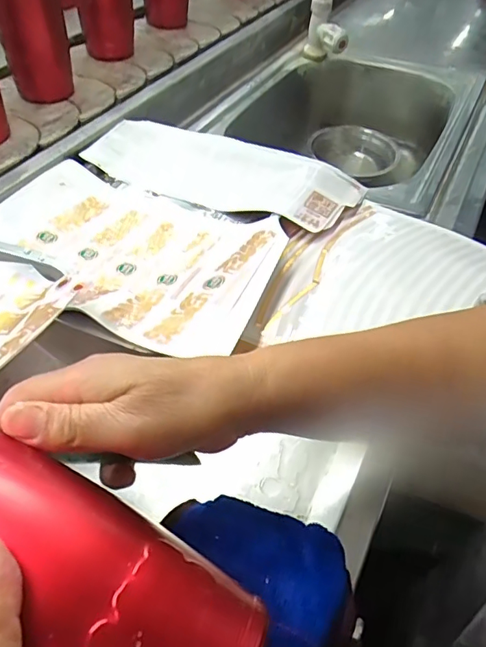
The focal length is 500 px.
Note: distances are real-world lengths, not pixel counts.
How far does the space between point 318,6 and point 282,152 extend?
1.599 ft

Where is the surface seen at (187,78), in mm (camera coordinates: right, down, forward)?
(-88, -395, 810)

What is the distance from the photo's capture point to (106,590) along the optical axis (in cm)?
18.6

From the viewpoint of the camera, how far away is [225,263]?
0.48m

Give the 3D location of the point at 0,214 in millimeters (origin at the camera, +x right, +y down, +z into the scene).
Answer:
(-257, -116, 541)

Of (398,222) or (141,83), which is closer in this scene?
(398,222)

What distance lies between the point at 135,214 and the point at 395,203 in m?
0.31

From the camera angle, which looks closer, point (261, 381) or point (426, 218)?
point (261, 381)

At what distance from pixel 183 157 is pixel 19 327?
36.0 cm

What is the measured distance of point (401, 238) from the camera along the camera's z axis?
528 millimetres

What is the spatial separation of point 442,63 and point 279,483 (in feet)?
3.17

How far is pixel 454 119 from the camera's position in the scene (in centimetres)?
73.0

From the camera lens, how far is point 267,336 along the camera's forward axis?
1.460 feet

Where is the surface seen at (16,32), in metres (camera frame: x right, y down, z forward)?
(-0.297, -0.383, 0.670)

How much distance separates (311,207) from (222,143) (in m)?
0.17

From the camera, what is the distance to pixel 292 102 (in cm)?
82.6

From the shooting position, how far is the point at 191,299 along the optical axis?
1.476ft

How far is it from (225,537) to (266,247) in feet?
0.95

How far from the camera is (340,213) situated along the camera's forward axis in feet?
1.84

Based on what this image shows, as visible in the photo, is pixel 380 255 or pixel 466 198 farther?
pixel 466 198

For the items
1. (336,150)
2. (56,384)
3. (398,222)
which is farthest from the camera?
(336,150)

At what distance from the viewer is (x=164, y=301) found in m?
0.46

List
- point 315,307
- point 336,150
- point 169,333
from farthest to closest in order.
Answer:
1. point 336,150
2. point 315,307
3. point 169,333
